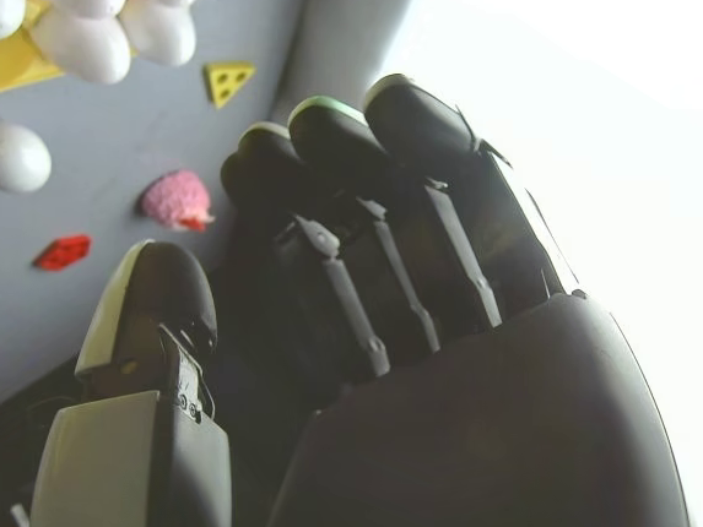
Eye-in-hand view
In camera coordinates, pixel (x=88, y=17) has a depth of 18.1 cm.
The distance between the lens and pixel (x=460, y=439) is 6.1 cm.
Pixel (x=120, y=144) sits 33.7 cm from the camera.
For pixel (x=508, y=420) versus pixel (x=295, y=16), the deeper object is pixel (x=295, y=16).
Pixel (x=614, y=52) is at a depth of 25.6 cm.
